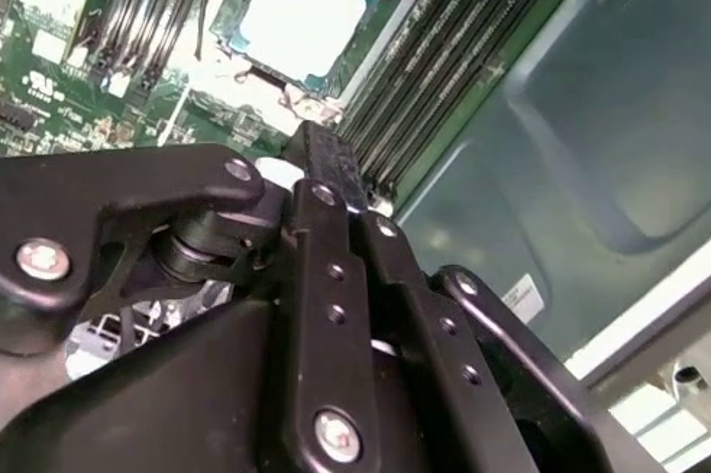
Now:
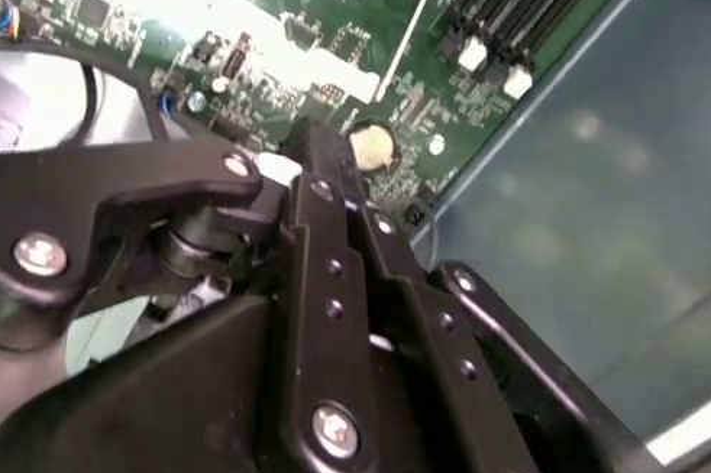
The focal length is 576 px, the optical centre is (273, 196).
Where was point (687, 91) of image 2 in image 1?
[470, 245]
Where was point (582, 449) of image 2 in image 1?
on the gripper
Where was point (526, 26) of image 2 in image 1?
[389, 166]
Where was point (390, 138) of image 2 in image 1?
hidden
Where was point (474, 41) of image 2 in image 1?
hidden
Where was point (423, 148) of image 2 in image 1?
hidden
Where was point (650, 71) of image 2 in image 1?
[459, 220]
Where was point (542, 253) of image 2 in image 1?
hidden
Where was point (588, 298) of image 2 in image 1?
hidden
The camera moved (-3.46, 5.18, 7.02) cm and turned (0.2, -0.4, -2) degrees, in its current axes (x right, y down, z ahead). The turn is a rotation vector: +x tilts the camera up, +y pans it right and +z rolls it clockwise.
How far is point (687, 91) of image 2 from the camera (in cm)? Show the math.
Match in image 1: (470, 245)
Lens distortion: small
Corrected for the turn = (470, 245) rotated by (-0.2, 0.4, 2) degrees = (473, 254)
Parallax in x = 473 − 687 = -214 px
Pixels from centre = 473 − 273 = 200 px
Depth = (focal length × move right − pixels from centre × move ahead) / parallax = (576 × (-3.46) − 200 × 7.02) / (-214) = (-1992.96 − 1404) / (-214) = -3396.96 / (-214) = 15.9 cm
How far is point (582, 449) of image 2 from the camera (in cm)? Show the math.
Match in image 1: it moves with the camera, so can't triangulate
Estimated depth ≈ 9.0 cm
